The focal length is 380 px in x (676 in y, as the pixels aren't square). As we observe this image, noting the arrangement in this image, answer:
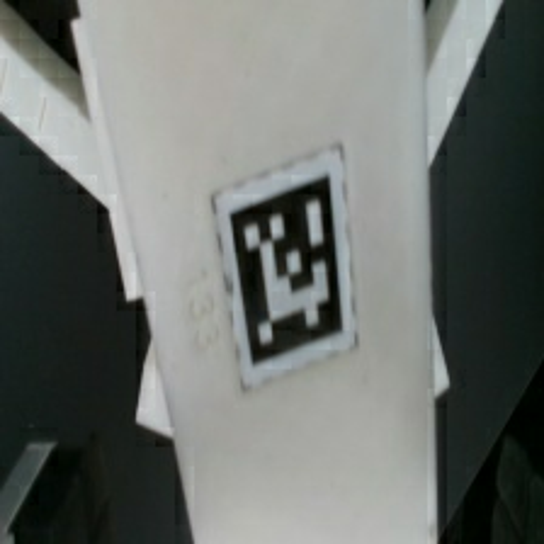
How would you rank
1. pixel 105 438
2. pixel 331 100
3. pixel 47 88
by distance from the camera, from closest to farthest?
1. pixel 331 100
2. pixel 47 88
3. pixel 105 438

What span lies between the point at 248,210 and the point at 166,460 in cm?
24.4

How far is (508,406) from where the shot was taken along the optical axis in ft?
0.986

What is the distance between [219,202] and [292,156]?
15 mm

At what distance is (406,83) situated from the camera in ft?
0.229

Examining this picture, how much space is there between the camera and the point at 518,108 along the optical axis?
245 mm

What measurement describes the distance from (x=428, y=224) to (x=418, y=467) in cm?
3.3

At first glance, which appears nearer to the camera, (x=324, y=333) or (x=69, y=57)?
(x=324, y=333)

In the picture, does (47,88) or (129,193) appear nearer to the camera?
(129,193)

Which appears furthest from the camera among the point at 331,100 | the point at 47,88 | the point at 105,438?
the point at 105,438

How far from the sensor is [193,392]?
0.267 ft

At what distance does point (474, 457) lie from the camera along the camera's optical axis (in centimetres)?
31.0

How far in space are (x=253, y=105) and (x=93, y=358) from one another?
234mm

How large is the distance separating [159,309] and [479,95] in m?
0.232

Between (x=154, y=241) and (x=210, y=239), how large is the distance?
1.1cm

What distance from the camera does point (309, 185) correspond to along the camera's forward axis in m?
0.073

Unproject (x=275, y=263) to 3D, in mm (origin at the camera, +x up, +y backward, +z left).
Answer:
(0, -76, 0)

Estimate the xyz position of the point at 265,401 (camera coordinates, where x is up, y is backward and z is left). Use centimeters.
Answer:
(-1.6, -8.3, 0.2)

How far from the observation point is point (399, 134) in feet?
0.235

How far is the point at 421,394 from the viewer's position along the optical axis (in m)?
0.085

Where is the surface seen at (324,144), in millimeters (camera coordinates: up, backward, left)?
(13, -71, -9)

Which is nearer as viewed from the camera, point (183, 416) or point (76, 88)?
point (183, 416)

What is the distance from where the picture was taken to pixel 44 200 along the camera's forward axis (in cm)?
23.6
